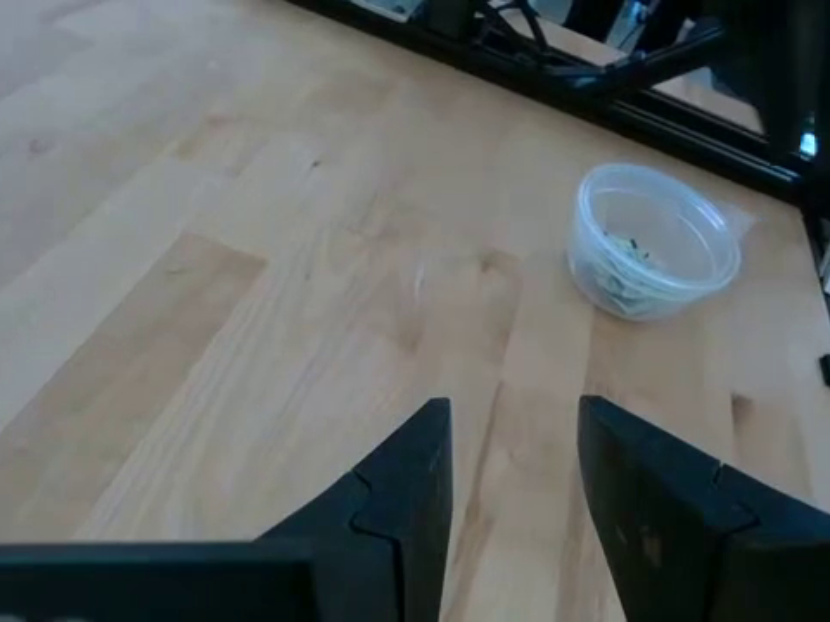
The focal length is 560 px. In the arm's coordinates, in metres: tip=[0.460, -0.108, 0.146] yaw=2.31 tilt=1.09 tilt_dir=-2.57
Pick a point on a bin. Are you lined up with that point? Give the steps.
Bin: pixel (728, 242)
Spot straight below the gripper: (368, 604)
Gap right in the picture ~ 0.185 m
Gap up in the picture ~ 0.198 m
Picture right, in the arm's axes = (cos(yaw), sin(yaw)) = (cos(2.31), sin(2.31)) = (-0.674, 0.739)
Picture up, in the arm's axes = (-sin(yaw), cos(yaw)) = (-0.739, -0.674)
Move = gap right * picture right + gap up * picture up = 0.185 * (-0.674, 0.739) + 0.198 * (-0.739, -0.674) = (-0.271, 0.003) m
New position = tip + move = (0.460, -0.108) + (-0.271, 0.003) = (0.189, -0.105) m
Length of the move = sqrt((-0.271)**2 + 0.003**2) = 0.271 m
Lined up (within 0.02 m)? 0.271 >= 0.02, so no
